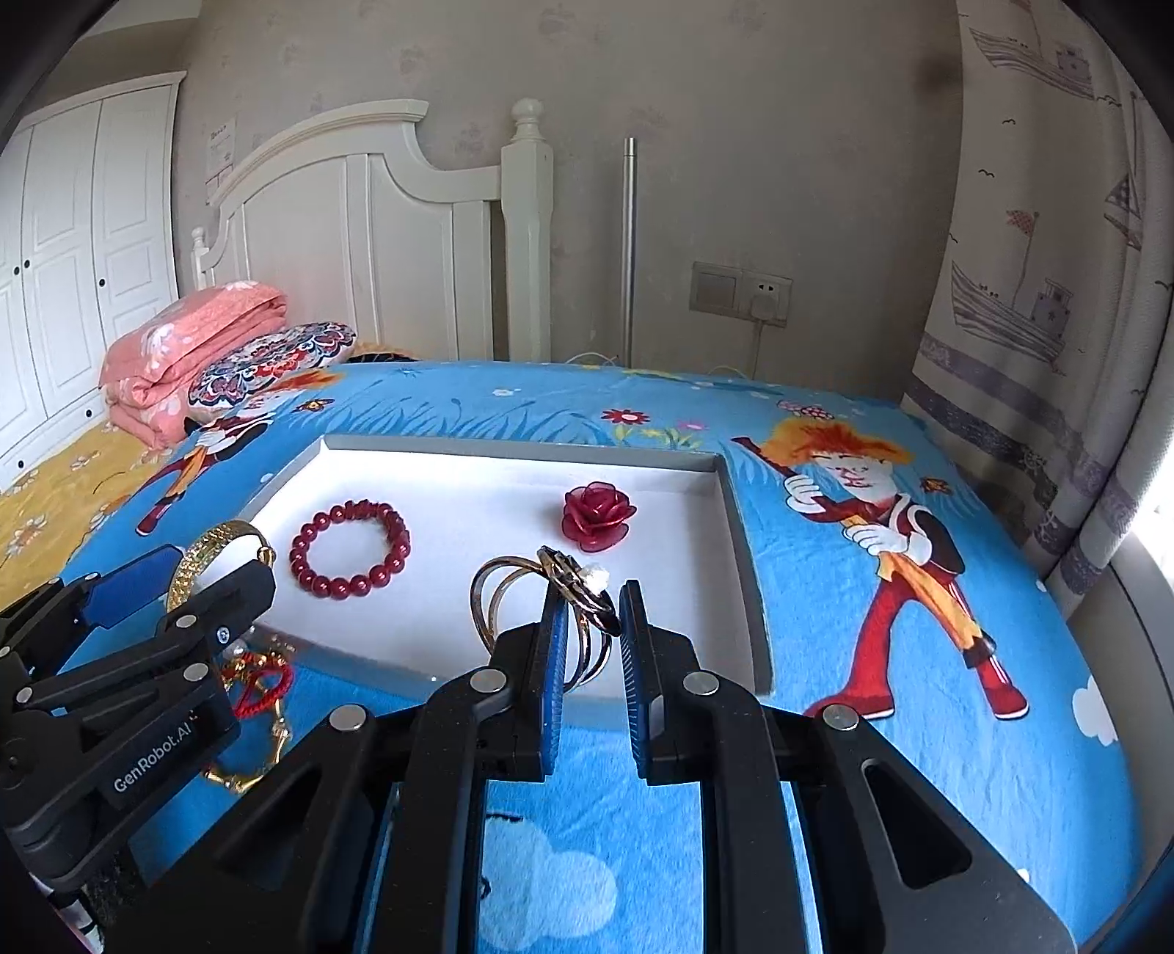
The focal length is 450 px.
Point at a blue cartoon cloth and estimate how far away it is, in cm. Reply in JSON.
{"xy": [960, 621], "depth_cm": 19.7}
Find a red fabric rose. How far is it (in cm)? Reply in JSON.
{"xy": [596, 511], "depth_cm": 24.8}
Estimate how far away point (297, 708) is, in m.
0.157
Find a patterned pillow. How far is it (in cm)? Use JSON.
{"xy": [266, 359], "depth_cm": 64.0}
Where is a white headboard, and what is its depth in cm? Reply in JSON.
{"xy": [336, 213], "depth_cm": 83.6}
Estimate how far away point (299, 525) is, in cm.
25.5
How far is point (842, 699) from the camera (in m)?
0.168
